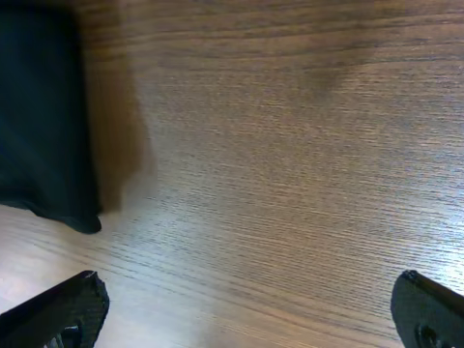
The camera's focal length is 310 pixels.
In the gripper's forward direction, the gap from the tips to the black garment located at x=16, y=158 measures 5.7 in.
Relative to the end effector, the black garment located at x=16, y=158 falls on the left.
